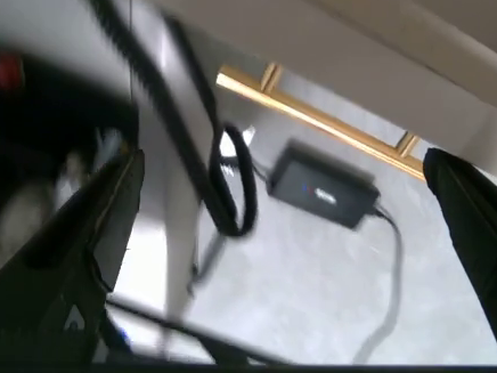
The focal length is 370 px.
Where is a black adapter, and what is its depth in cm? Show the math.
Position in the image: (318, 184)
Edges: (312, 214), (335, 160)
Size in pixels = √((335 - 312)² + (214 - 160)²) = 59 px
True size ≈ 13.0 cm
Distance from the camera = focal length × true size / size in pixels = 370 × 13.0 / 59 = 81.5 cm
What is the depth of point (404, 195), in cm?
80.2
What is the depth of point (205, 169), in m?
0.451
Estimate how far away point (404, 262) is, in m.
0.907
